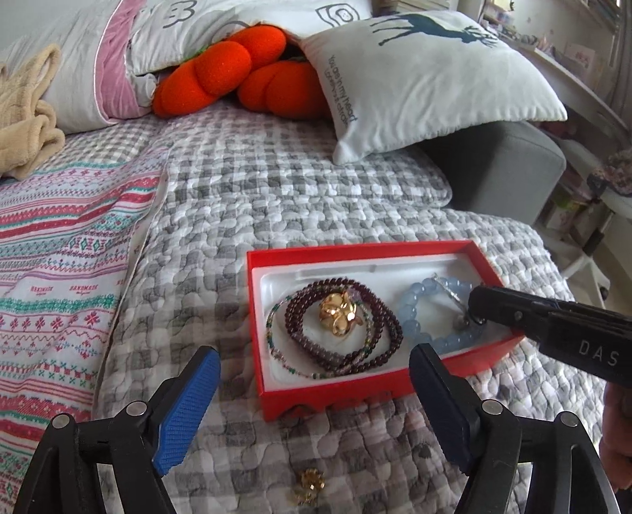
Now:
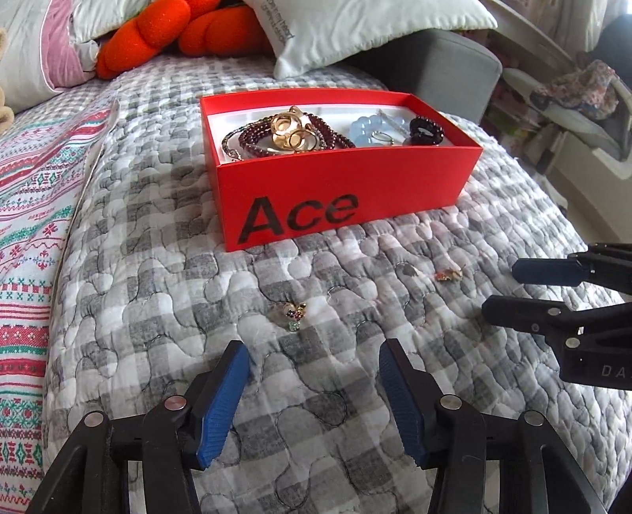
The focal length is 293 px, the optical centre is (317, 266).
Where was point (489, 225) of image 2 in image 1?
[517, 390]
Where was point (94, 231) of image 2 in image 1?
[138, 360]
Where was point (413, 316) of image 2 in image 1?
[415, 495]
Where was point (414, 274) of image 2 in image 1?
[428, 456]
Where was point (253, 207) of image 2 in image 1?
[292, 407]
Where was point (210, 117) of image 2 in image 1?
[255, 272]
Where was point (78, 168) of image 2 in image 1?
[121, 249]
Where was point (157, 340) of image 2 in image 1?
[199, 491]
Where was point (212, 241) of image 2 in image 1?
[251, 407]
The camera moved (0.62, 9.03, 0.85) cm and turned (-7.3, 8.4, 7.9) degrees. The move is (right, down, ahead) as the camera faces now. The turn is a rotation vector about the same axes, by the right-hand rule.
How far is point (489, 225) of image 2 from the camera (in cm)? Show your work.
Same point in image 1: (517, 390)
Lens distortion: too large to triangulate
Depth by eye ≈ 21.4 cm
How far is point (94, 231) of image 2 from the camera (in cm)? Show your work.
Same point in image 1: (138, 360)
Lens distortion: too large to triangulate
Depth by eye ≈ 15.8 cm
